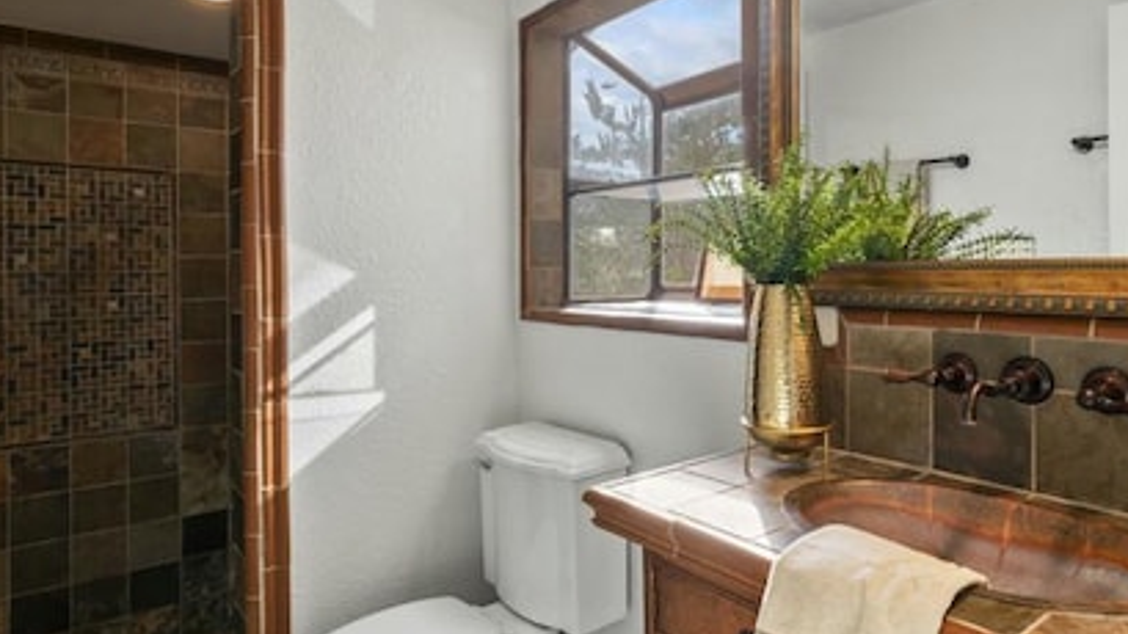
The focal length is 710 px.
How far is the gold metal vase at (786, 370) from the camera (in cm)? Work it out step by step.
Edge pixels: (786, 284), (786, 457)
Physical size ≈ 27.9 cm
Size in pixels = 457 - 284 = 173 px
Depth = focal length · physical size / size in pixels = 710 · 27.9 / 173 = 114.5 cm
